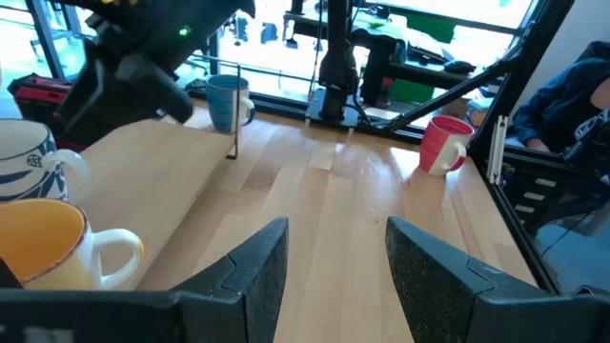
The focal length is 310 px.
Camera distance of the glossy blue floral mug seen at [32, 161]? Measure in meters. Approximately 0.285 meters.
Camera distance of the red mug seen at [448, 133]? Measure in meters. Approximately 0.584 meters.
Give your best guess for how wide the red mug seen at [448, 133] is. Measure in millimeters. Around 90 millimeters across.
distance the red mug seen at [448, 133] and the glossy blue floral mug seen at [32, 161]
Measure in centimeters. The distance is about 60.7 centimeters.
